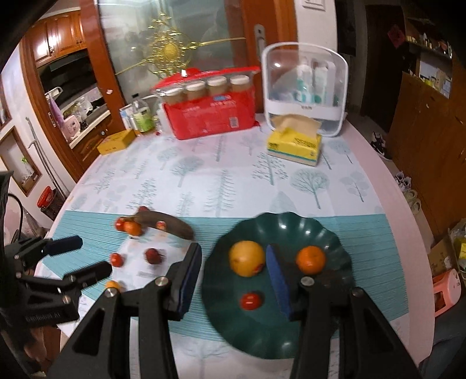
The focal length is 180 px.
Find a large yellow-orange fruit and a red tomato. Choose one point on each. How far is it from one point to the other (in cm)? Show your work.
Large yellow-orange fruit: at (246, 257), depth: about 23.9 cm
Red tomato: at (250, 301), depth: about 21.7 cm
Difference across the image: about 5.9 cm
Depth difference = 23.9 - 21.7 = 2.2 cm
Distance = sqrt(difference across the image^2 + depth difference^2) = sqrt(5.9^2 + 2.2^2) = 6.3 cm
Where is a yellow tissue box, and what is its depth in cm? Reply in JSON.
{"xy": [294, 143], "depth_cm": 40.1}
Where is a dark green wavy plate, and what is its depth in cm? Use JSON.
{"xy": [331, 235], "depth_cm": 26.4}
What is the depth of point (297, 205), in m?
0.35
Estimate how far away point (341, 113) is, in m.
0.42
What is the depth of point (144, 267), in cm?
29.5
